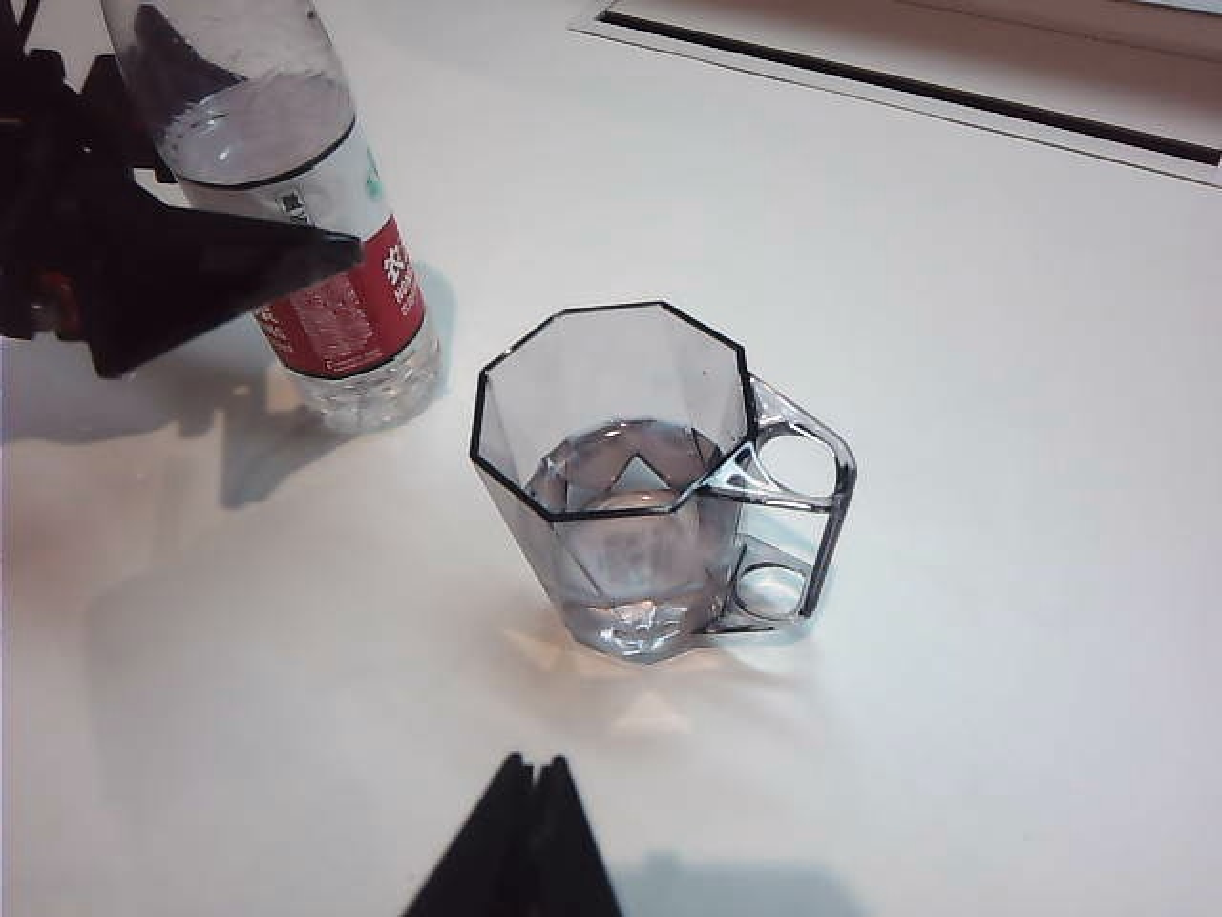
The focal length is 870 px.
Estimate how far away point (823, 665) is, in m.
0.294
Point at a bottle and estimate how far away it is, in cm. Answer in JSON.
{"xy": [239, 94], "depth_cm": 25.8}
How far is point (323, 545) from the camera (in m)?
0.344
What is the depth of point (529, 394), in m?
0.264
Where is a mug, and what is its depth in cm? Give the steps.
Pixel: (621, 430)
Endpoints: (574, 310), (762, 629)
Span in pixels = √((762 − 574)² + (629 − 310)²) = 370 px
Physical span ≈ 12.5 cm
Distance from the camera = focal length × physical span ÷ span in pixels = 870 × 12.5 ÷ 370 = 29.4 cm
